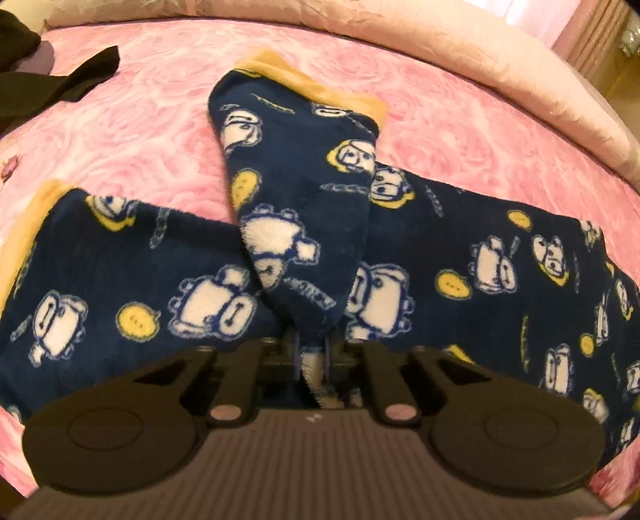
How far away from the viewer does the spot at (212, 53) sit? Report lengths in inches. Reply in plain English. The camera is separated from the spot at (212, 53) by 14.4 in.
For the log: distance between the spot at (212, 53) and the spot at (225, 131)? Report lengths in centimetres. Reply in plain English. From the spot at (212, 53) to the spot at (225, 131) it is 26.4 cm.
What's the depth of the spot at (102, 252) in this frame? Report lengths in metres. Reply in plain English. Seen from the camera, the spot at (102, 252) lies at a depth of 0.163 m.
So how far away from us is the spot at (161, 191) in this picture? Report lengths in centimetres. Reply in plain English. The camera sees the spot at (161, 191) at a depth of 23.3 cm.
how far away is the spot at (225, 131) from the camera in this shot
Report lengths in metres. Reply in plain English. In camera coordinates, the spot at (225, 131) has a depth of 0.226 m.
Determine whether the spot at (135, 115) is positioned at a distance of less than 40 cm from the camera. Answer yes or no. Yes
